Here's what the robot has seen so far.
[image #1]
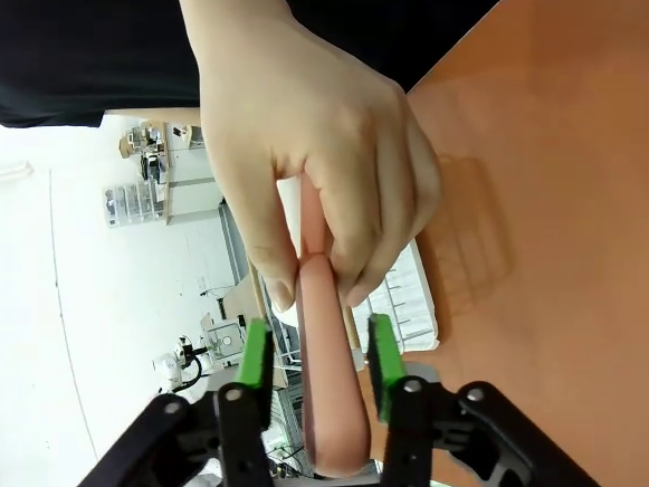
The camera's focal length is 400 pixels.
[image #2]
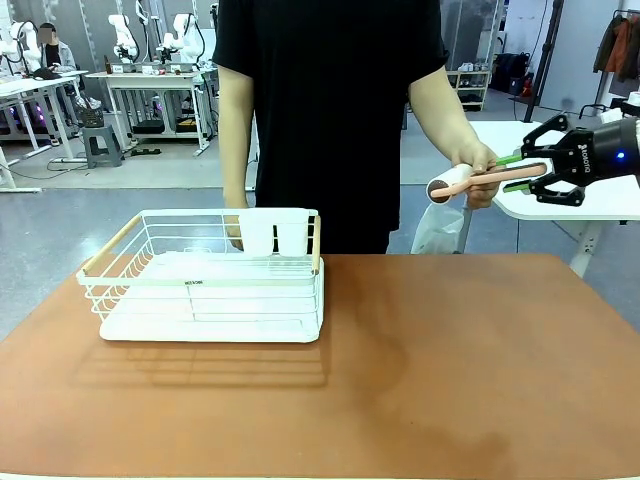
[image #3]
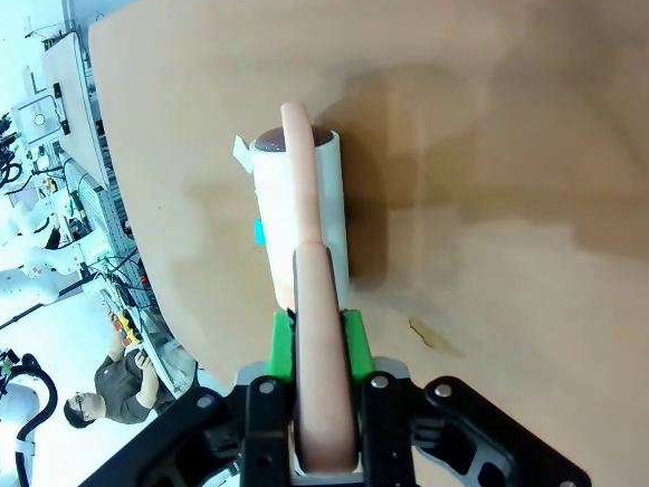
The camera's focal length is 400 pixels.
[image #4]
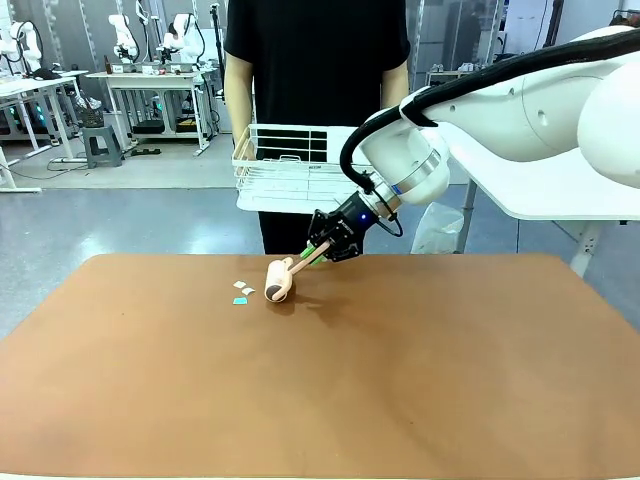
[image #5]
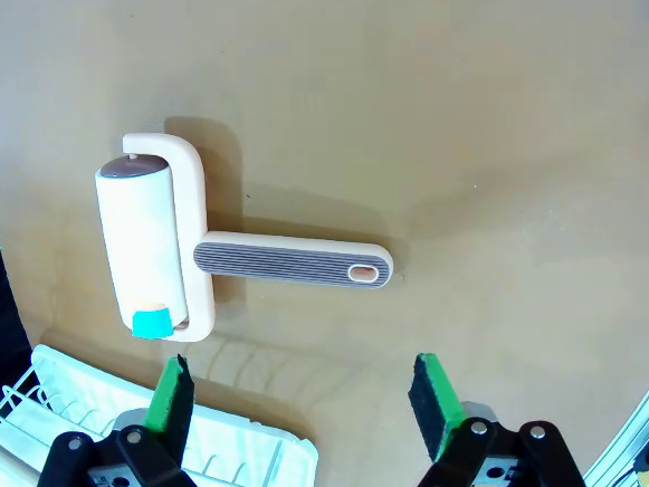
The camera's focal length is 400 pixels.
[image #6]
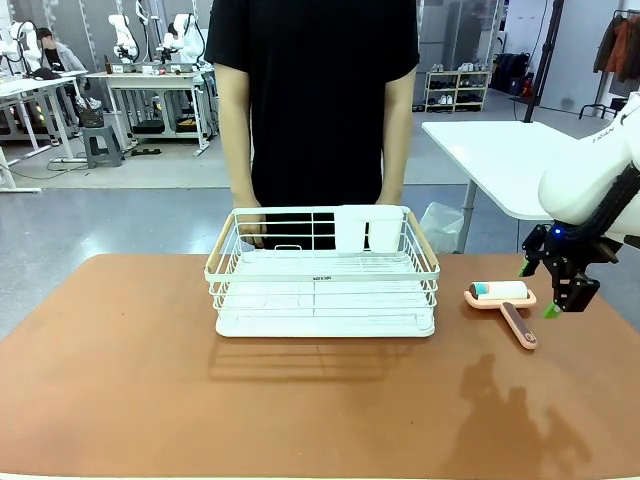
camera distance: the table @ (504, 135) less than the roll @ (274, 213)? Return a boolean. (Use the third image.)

True

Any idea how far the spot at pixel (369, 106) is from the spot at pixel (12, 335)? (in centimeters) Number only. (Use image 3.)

475.3

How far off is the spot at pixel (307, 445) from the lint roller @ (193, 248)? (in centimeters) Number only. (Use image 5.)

19.3

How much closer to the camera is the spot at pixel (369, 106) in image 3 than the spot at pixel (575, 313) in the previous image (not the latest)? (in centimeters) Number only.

3.4

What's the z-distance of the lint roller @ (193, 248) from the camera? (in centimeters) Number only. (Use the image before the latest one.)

22.2

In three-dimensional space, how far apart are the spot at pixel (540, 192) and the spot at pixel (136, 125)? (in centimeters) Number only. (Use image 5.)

24.3

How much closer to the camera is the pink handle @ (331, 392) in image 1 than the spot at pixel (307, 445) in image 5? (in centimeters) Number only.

18.7

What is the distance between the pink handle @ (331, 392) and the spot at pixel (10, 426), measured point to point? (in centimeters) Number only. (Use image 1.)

634.7

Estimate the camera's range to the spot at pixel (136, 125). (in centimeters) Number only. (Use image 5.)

23.2

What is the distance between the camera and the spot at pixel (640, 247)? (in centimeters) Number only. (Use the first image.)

27.4

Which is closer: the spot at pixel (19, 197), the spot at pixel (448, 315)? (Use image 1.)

spot at pixel (448, 315)

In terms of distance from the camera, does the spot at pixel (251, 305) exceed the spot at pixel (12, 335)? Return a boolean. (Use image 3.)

False

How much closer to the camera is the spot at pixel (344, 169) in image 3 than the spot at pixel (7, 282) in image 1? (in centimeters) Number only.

416.0

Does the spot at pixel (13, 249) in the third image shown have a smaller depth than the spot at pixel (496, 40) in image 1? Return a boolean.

False

